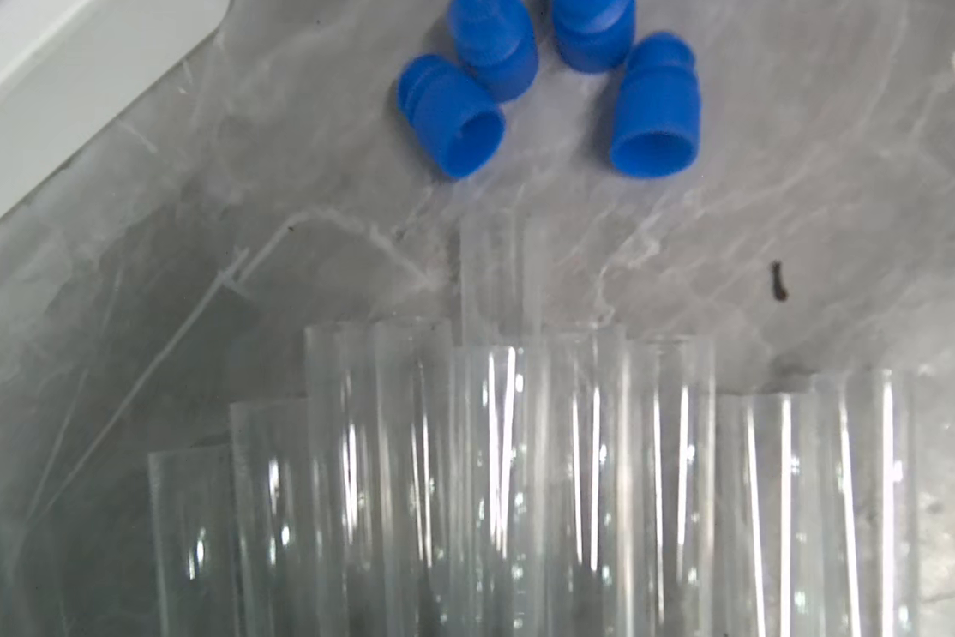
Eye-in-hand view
Question: need width of the blue stopper at column 456, row 118
In mm, please. Roughly is fine. Spell it out.
Answer: Fifteen millimetres.

Question: how far the tube at column 193, row 507 from the blue stopper at column 456, row 118
In mm, please. Roughly is fine. Spell it out.
Answer: Ninety-nine millimetres.

Question: So how far away from us is the tube at column 193, row 507 in this picture? In mm, please. Roughly is fine. Spell it out.
Answer: One hundred thirty-three millimetres.

